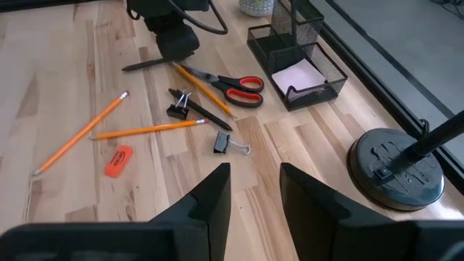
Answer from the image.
How should the dark pen at pixel (176, 93) be displaced, using the camera's left/right, up/down and forward/back directions, so that it sits where the black organizer at pixel (280, 40) is? I need it in cm.
Right: 19.8 centimetres; up: 11.8 centimetres; forward: 6.3 centimetres

Tell me whether the black binder clip at pixel (177, 112) is left or right of the black organizer at pixel (280, 40) in the image.
Left

With the gripper camera fixed, should the pencil at pixel (118, 100) be shifted right or left to centre it horizontally?
Right

Which vertical direction in the frame gets the black organizer at pixel (280, 40) over to the pencil at pixel (118, 100)?
Down

When the black organizer at pixel (280, 40) is moved to the black binder clip at pixel (177, 112), is the motion up or down in the image?
Down

If the gripper were moved 17 centimetres forward, would its fingertips pass beyond the pencil at pixel (118, 100)? Reply YES or NO.
NO

